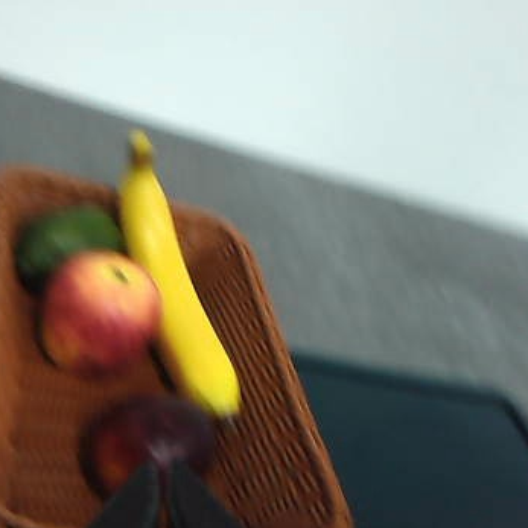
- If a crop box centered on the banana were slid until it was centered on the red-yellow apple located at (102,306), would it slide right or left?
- left
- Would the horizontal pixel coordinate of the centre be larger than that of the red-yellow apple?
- yes
